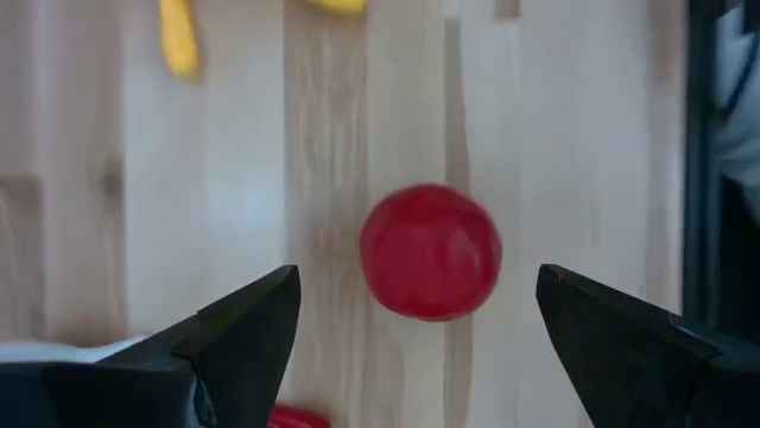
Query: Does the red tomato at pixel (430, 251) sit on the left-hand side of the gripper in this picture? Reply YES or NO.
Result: NO.
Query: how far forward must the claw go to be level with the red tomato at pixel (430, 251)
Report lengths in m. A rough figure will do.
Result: 0.06 meters.
